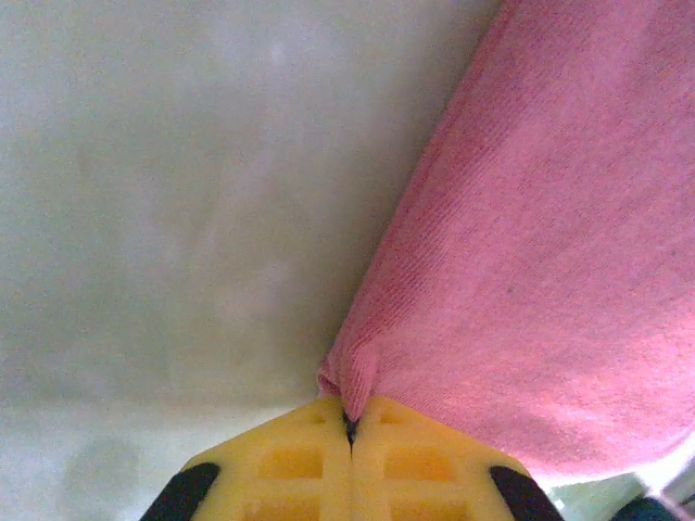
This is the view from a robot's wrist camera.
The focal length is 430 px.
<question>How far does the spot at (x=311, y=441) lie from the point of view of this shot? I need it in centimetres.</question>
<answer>7.1 cm</answer>
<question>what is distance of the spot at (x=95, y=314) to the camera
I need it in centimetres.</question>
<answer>6.5 cm</answer>
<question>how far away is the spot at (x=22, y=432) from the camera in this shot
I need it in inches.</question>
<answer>2.8 in</answer>
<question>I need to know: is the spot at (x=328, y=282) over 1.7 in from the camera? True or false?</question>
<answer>true</answer>
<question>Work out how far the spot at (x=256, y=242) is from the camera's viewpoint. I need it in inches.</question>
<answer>2.8 in</answer>
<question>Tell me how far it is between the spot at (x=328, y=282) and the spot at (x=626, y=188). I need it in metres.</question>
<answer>0.073 m</answer>
